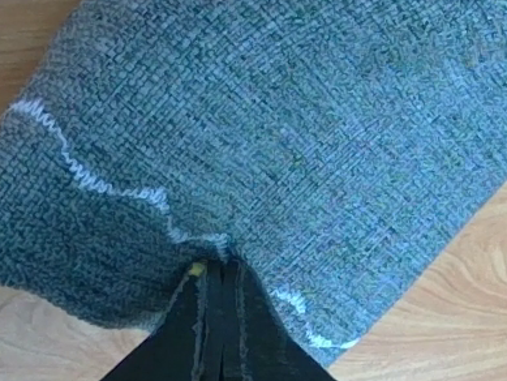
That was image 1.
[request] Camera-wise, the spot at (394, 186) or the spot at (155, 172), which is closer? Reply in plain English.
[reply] It's the spot at (155, 172).
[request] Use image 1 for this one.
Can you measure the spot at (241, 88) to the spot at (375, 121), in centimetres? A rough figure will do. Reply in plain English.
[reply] 3cm or so.
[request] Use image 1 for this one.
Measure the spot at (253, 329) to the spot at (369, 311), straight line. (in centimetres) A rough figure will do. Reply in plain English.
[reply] Somewhere around 6cm.
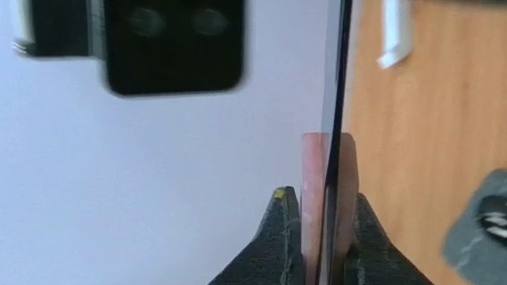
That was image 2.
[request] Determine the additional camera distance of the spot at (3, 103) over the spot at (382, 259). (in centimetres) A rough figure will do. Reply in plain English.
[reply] About 55cm further away.
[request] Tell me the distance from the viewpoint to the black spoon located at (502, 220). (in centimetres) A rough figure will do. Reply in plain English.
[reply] It's 43cm away.
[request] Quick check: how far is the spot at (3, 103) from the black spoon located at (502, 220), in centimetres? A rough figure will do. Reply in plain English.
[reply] That's roughly 52cm.
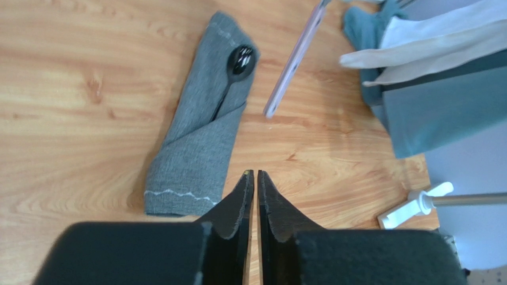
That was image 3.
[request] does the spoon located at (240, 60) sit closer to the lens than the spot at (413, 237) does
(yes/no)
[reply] no
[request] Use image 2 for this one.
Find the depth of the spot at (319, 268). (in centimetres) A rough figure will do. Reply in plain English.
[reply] 10cm from the camera.
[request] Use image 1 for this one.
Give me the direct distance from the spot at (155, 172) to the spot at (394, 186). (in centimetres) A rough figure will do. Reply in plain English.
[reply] Roughly 5cm in a straight line.
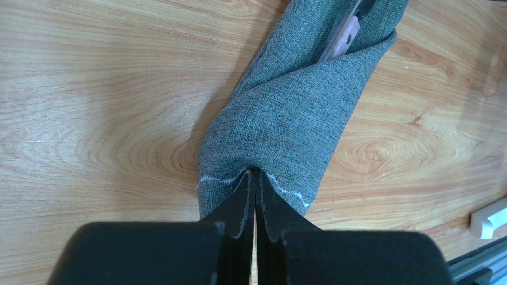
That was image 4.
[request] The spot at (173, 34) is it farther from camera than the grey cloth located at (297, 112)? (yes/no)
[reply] no
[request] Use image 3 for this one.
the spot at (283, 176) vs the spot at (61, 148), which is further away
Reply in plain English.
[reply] The spot at (283, 176) is deeper.
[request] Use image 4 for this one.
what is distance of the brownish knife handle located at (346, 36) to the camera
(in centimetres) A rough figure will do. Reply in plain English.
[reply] The depth is 18cm.
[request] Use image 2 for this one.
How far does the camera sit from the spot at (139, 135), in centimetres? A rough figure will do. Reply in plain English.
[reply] The depth is 69cm.
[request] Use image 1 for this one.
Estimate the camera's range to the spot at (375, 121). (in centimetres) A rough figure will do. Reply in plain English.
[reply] I'd estimate 14cm.
